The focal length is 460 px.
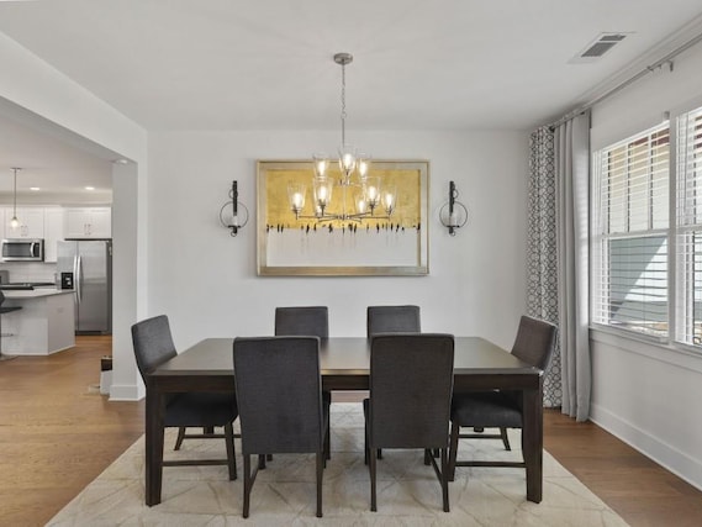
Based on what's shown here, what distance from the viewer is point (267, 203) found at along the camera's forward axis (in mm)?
4496

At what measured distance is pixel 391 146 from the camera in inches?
177

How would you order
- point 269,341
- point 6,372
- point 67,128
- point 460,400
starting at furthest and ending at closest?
1. point 6,372
2. point 67,128
3. point 460,400
4. point 269,341

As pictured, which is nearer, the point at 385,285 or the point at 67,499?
the point at 67,499

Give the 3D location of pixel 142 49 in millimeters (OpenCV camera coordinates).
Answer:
(-1261, -1291, 2776)

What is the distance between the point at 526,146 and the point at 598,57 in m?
1.64

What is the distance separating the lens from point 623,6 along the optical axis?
231cm

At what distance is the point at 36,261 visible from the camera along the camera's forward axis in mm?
8140

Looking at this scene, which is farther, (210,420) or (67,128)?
(67,128)

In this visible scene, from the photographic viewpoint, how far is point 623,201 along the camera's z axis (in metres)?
3.45

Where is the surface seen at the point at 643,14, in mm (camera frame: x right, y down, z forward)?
(1542, -1314, 2393)

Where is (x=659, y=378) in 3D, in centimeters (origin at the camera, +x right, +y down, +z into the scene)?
(202, 75, 298)

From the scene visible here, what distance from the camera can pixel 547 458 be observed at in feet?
10.00

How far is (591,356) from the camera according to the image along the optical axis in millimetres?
3762

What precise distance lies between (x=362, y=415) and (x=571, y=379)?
5.88 ft

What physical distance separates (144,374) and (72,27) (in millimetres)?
1940

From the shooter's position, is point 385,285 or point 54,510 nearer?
point 54,510

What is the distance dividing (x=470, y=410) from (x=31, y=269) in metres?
8.70

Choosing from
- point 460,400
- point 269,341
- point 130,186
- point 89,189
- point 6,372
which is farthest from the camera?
point 89,189

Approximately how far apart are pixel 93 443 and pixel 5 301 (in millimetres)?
4280

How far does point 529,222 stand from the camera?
4413 mm

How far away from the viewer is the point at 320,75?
10.4ft

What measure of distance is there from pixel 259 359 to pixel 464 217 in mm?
2907
